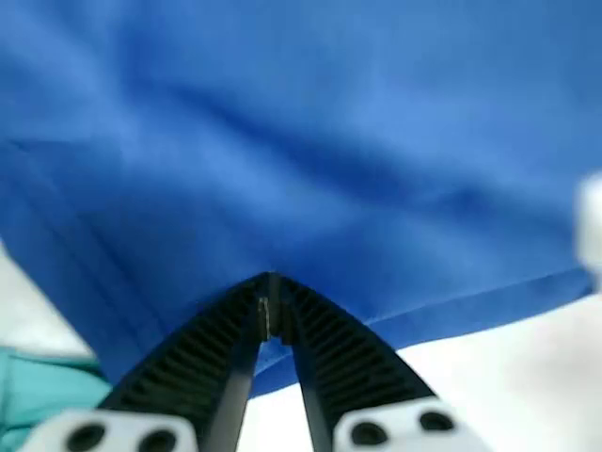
What distance separates the surface at 44,355 from the camera? Report lengths in centimeters.
The picture puts the surface at 44,355 at a depth of 14.0 centimetres.
Let me know the depth of the surface at 72,435. Report lengths in centimeters.
The camera sees the surface at 72,435 at a depth of 7.1 centimetres.
What distance separates the surface at 476,411 from the camera? Report lengths in centimeters.
The distance between the lens and the surface at 476,411 is 16.5 centimetres.
Need to know if the surface at 247,344 is further from the camera than the surface at 582,302. True or false?
False
The surface at 13,391 is how far from the camera? Report lengths in centimeters.
In this image, the depth of the surface at 13,391 is roughly 13.9 centimetres.
So how far away from us is the surface at 350,400 in this picture? Report lengths in centimeters.
In this image, the depth of the surface at 350,400 is roughly 8.2 centimetres.
